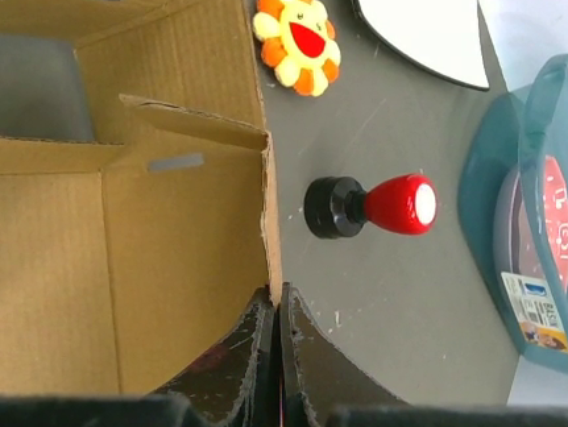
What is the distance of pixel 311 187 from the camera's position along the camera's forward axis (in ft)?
1.10

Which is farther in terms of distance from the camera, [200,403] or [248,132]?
[248,132]

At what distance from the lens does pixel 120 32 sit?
0.20 m

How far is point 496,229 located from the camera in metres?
0.52

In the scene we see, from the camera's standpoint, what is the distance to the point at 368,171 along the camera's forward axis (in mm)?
386

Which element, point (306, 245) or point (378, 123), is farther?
point (378, 123)

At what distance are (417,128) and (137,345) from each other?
0.31 metres

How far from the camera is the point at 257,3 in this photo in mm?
299

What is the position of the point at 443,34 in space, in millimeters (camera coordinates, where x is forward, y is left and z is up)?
(446, -138, 154)

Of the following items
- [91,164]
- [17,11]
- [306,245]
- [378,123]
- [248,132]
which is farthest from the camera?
[378,123]

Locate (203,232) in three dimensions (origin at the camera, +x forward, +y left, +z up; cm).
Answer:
(19.0, 2.9, -0.7)

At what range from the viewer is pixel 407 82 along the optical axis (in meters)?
0.43

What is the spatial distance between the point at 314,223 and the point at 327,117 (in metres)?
0.07

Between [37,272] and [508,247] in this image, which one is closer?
[37,272]

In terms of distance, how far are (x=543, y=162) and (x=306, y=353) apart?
400mm

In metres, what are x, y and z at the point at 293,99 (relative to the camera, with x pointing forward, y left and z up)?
(0.328, -0.006, 0.072)

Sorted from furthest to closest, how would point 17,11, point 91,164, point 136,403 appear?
point 91,164 → point 17,11 → point 136,403

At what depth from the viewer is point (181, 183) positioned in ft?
0.64

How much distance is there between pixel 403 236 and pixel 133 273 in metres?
0.26

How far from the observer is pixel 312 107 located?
0.34m

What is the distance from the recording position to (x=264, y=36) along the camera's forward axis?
29.4 centimetres

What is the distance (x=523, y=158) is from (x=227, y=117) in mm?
345

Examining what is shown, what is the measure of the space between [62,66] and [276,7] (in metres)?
0.13
